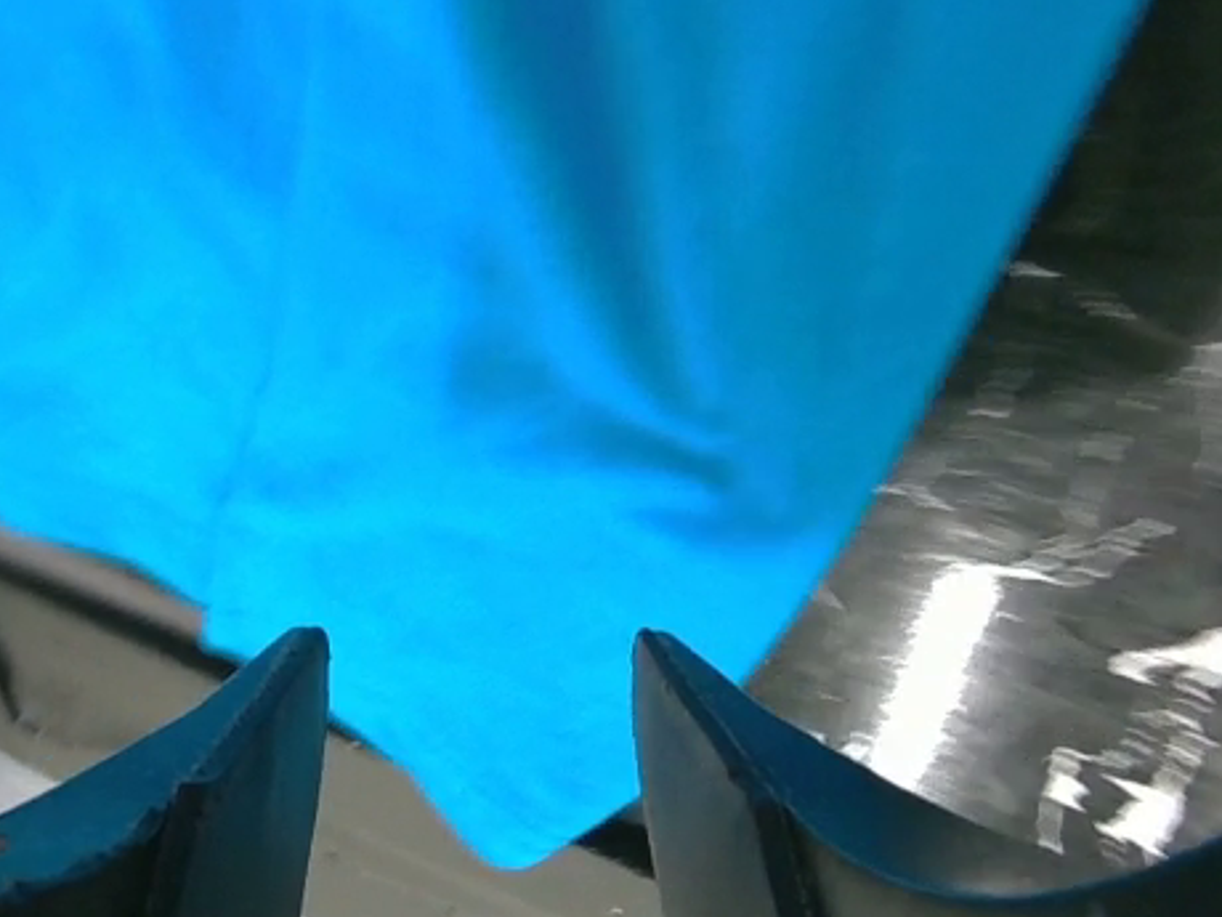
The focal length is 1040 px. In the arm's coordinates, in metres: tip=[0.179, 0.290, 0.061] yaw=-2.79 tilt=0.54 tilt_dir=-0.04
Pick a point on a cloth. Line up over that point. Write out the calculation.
Cloth: at (463, 267)
Spot straight below the gripper: (604, 485)
Gap right in the image ~ -0.026 m
Gap up in the image ~ 0.035 m
Image right, in the arm's axes = (cos(yaw), sin(yaw)) = (cos(-2.79), sin(-2.79)) = (-0.939, -0.344)
Image up, in the arm's axes = (-sin(yaw), cos(yaw)) = (0.344, -0.939)
Move = gap right * image right + gap up * image up = -0.026 * (-0.939, -0.344) + 0.035 * (0.344, -0.939) = (0.036, -0.024) m
Goal = tip + move = (0.179, 0.290) + (0.036, -0.024) = (0.215, 0.266) m
Length of the move = sqrt(0.036**2 + (-0.024)**2) = 0.043 m
Already lined up (within 0.02 m)? 0.043 >= 0.02, so no
